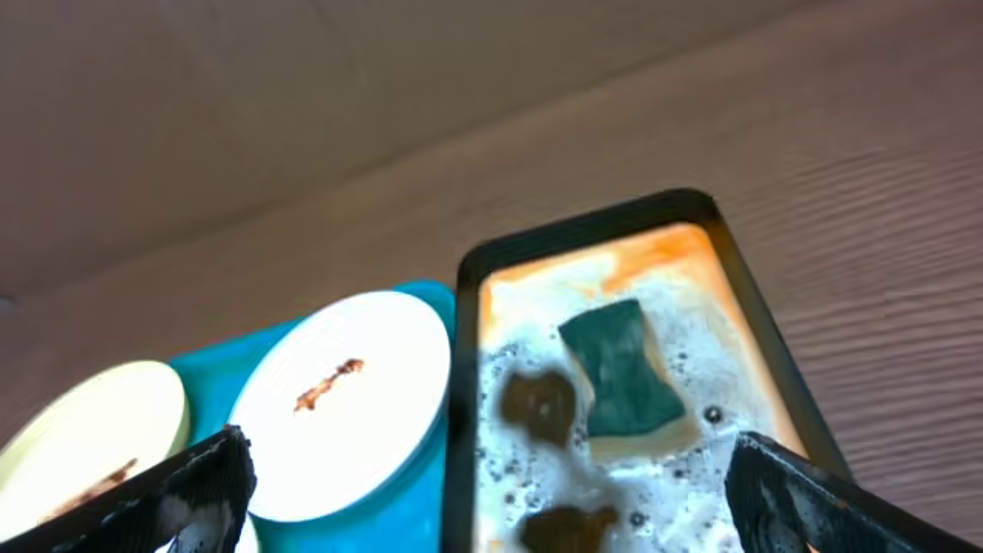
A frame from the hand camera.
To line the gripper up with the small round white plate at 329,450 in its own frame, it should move 0.114 meters left and 0.191 meters down.
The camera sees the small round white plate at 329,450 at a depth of 0.355 meters.
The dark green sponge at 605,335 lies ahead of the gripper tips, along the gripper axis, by 0.187 meters.
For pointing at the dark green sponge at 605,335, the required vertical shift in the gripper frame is down.
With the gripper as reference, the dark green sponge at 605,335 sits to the right.
